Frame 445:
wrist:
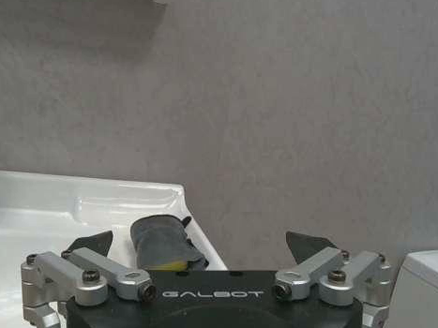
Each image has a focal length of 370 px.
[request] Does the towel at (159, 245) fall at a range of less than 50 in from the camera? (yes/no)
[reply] Yes
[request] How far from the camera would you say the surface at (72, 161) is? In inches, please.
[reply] Roughly 28.5 in from the viewpoint.
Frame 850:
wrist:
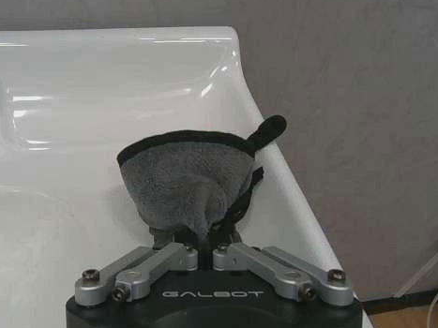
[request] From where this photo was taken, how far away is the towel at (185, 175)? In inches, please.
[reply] The camera is 8.0 in from the towel at (185, 175).
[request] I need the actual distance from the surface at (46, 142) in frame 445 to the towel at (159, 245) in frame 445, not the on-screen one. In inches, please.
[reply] roughly 13.1 in
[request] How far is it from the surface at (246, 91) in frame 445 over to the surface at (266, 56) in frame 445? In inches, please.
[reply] Estimated: 3.4 in.
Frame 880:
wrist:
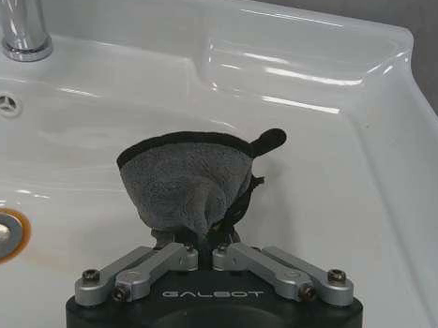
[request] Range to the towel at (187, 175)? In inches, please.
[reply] It's roughly 8.1 in from the lens.
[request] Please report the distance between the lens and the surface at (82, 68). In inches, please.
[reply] I'd say 14.4 in.
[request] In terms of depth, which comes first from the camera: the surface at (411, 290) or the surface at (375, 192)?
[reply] The surface at (411, 290) sits closer.
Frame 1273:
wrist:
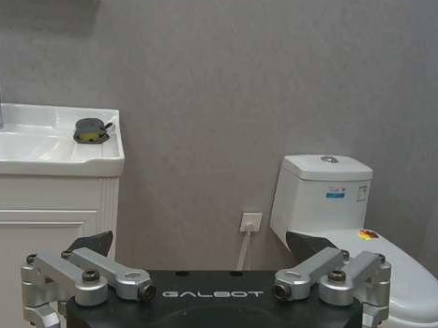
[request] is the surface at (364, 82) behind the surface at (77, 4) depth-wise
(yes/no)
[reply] Yes
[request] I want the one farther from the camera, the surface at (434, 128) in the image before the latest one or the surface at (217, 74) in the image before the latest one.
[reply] That would be the surface at (217, 74) in the image before the latest one.
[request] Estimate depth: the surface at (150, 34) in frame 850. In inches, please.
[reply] 13.0 in or so.
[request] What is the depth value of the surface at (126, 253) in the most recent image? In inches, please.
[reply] I'd say 60.2 in.
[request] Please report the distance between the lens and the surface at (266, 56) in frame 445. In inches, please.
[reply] 31.9 in, roughly.
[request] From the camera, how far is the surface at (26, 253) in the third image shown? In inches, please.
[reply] 13.4 in from the camera.
